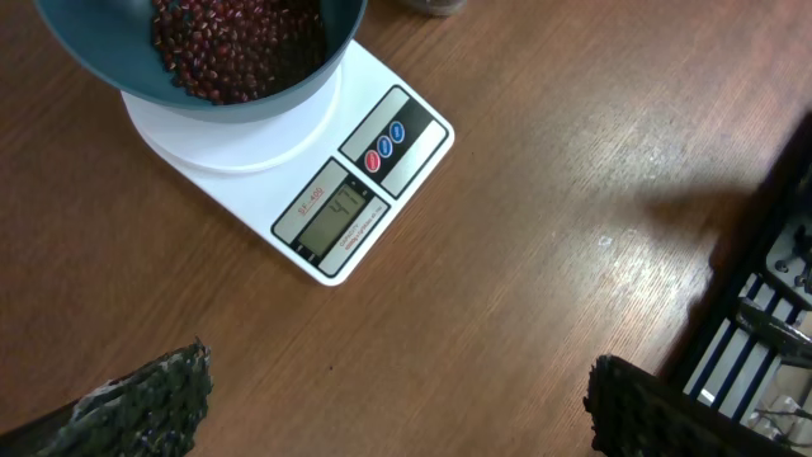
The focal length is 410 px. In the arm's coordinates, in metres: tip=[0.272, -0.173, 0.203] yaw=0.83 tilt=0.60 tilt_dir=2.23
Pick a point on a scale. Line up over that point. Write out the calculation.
Scale: at (317, 170)
Where the gripper would land: (370, 314)
Offset right in the image ~ -0.040 m
Offset up in the image ~ 0.100 m
Image right, in the arm's axes = (cos(yaw), sin(yaw)) = (cos(0.83), sin(0.83)) = (0.675, 0.738)
Image up, in the arm's axes = (-sin(yaw), cos(yaw)) = (-0.738, 0.675)
Move = offset right * image right + offset up * image up = -0.040 * (0.675, 0.738) + 0.100 * (-0.738, 0.675) = (-0.101, 0.038) m
Target = tip + move = (0.272, -0.173) + (-0.101, 0.038) = (0.171, -0.135) m
Distance to move = sqrt((-0.101)**2 + 0.038**2) = 0.108 m
Already lined up (within 0.02 m)? 0.108 >= 0.02, so no
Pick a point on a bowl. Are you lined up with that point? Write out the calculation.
Bowl: at (99, 27)
Where the gripper would land: (370, 314)
Offset right in the image ~ -0.162 m
Offset up in the image ~ 0.165 m
Image right, in the arm's axes = (cos(yaw), sin(yaw)) = (cos(0.83), sin(0.83)) = (0.675, 0.738)
Image up, in the arm's axes = (-sin(yaw), cos(yaw)) = (-0.738, 0.675)
Move = offset right * image right + offset up * image up = -0.162 * (0.675, 0.738) + 0.165 * (-0.738, 0.675) = (-0.231, -0.008) m
Target = tip + move = (0.272, -0.173) + (-0.231, -0.008) = (0.041, -0.181) m
Distance to move = sqrt((-0.231)**2 + (-0.008)**2) = 0.231 m
Lined up (within 0.02 m)? 0.231 >= 0.02, so no
